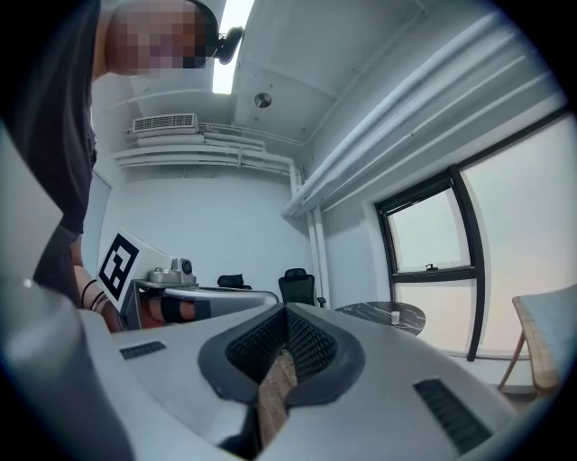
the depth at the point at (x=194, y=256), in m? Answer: 1.559
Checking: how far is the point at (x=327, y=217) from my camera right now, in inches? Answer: 76.6
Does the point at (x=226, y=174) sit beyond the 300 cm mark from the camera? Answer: No
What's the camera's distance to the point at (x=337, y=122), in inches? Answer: 55.6
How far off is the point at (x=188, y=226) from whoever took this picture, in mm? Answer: 1614
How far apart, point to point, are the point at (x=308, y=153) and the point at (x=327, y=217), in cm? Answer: 115.2
